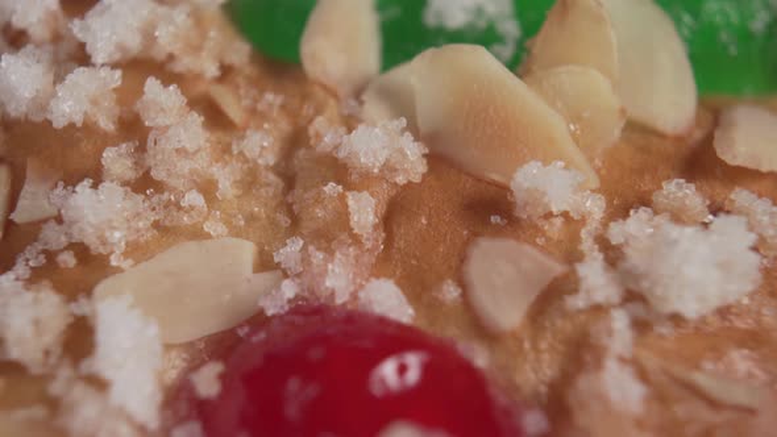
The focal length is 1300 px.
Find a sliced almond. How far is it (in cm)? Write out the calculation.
Position in the image: (195, 287)
Edge pixels: (96, 298), (282, 278)
Span in the image = sqrt((282 - 96)^2 + (298 - 278)^2) = 187 px
Physical span ≈ 1.6 cm
Depth = focal length * physical span / span in the image = 1300 * 1.6 / 187 = 11.1 cm
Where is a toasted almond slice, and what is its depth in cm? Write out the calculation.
Position in the image: (487, 116)
Edge pixels: (412, 67), (597, 184)
Span in the image = sqrt((597 - 412)^2 + (184 - 67)^2) = 219 px
Physical span ≈ 2.0 cm
Depth = focal length * physical span / span in the image = 1300 * 2.0 / 219 = 11.9 cm
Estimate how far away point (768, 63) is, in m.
0.132
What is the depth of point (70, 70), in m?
0.126
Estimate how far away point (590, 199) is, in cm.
11.7
